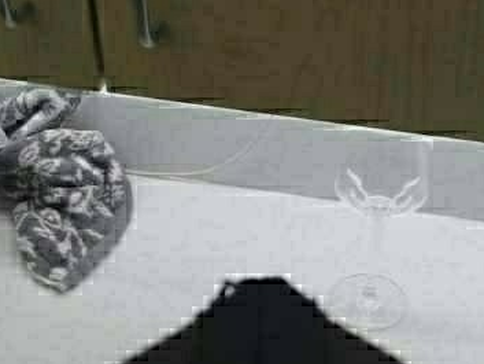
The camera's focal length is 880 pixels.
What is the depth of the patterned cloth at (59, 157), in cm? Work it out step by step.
True size ~ 11.1 cm
Endpoints: (4, 193), (99, 132)
Size in pixels = sqrt((99 - 4)**2 + (193 - 132)**2) = 113 px
Distance from the camera = focal length * true size / size in pixels = 880 * 11.1 / 113 = 86.4 cm
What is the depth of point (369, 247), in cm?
84.4
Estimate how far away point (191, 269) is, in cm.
81.2
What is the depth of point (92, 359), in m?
0.73
